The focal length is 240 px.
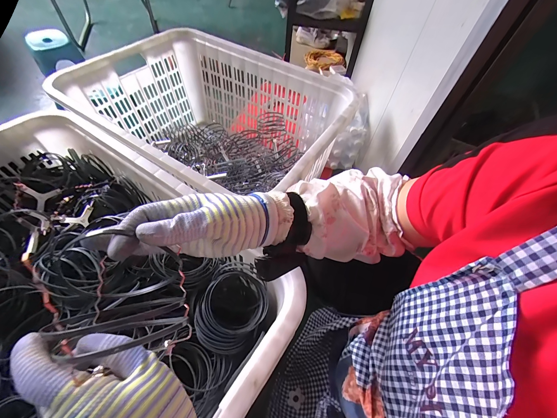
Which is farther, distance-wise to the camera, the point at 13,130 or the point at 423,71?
the point at 423,71

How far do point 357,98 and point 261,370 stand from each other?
0.75 m

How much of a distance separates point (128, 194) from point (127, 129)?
0.47 meters

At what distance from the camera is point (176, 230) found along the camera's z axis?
0.696 feet

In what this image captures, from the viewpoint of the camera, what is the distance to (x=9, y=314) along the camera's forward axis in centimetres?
43.1

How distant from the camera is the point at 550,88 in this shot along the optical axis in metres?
0.85

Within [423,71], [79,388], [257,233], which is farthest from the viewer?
[423,71]

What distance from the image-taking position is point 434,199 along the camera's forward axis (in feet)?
0.86

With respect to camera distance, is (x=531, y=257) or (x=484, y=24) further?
(x=484, y=24)

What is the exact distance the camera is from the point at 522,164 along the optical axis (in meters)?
0.19

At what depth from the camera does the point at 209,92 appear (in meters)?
1.09

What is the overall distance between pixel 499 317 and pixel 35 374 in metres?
0.33

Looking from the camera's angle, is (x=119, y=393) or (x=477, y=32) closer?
(x=119, y=393)

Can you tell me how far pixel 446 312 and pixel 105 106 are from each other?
109.5 centimetres

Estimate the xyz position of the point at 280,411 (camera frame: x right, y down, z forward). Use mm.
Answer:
(4, 407, 491)

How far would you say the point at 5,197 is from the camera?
2.057 feet

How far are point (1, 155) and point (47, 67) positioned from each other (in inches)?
41.43

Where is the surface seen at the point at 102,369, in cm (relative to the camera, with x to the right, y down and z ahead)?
(-13.8, 12.6, 19.1)

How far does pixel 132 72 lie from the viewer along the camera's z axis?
0.88 m

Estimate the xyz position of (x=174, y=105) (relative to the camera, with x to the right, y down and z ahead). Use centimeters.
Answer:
(-46.1, -46.3, 108.6)

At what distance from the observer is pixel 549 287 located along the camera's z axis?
0.16 m

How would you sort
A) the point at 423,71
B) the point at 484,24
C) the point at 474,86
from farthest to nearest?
the point at 423,71 > the point at 474,86 > the point at 484,24

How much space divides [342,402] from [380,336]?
10.9 centimetres
